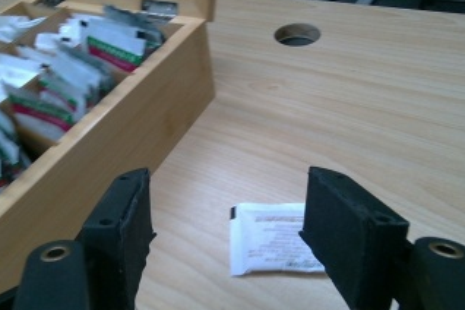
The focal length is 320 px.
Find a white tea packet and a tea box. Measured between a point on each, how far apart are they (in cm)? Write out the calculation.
White tea packet: at (272, 236), depth ≈ 20.4 cm
Tea box: at (133, 116), depth ≈ 21.3 cm
Offset in the image plane ≈ 12.0 cm
Depth offset = 21.3 - 20.4 = 0.9 cm
Total distance = √(offset in the image plane² + depth offset²) = √(12.0² + 0.9²) = 12.0 cm
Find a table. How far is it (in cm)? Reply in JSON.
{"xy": [405, 103], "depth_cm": 26.9}
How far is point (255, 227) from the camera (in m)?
0.210
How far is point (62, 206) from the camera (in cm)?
18.4
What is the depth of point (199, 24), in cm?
24.6
